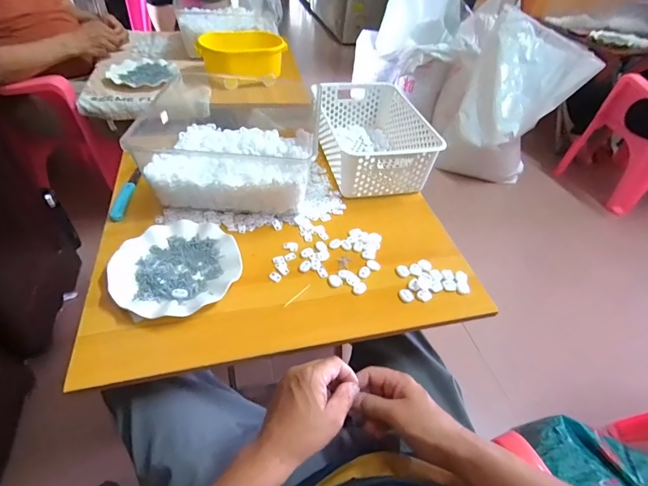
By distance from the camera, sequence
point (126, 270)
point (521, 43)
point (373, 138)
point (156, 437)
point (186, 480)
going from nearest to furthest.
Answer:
1. point (186, 480)
2. point (156, 437)
3. point (126, 270)
4. point (373, 138)
5. point (521, 43)

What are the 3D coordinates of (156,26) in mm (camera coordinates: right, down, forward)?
(-934, -1209, 2042)

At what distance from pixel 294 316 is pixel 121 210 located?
372 millimetres

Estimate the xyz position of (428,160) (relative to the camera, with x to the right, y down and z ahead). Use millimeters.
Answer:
(194, -153, 670)

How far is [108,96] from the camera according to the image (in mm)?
932

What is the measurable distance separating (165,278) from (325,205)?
31.0 centimetres

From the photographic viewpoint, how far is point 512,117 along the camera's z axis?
4.701ft

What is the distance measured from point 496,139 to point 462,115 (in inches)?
8.56

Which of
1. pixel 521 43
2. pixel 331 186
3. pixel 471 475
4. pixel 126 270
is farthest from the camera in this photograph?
pixel 521 43

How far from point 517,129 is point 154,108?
4.324 ft

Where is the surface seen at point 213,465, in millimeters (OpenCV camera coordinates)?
(-133, 268, 436)

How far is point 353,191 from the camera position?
2.300 ft

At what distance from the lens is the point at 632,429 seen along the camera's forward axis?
89.5 centimetres

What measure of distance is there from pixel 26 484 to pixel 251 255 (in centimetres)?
69.9

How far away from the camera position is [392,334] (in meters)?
0.53

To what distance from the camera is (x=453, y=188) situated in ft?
5.96

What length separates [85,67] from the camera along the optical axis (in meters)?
1.17

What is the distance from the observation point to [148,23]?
2081mm

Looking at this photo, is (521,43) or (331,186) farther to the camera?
(521,43)

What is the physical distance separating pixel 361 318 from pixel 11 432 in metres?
0.84

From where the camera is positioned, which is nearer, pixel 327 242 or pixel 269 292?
pixel 269 292

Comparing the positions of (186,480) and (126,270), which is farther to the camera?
(126,270)

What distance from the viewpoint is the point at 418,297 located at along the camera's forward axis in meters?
0.56
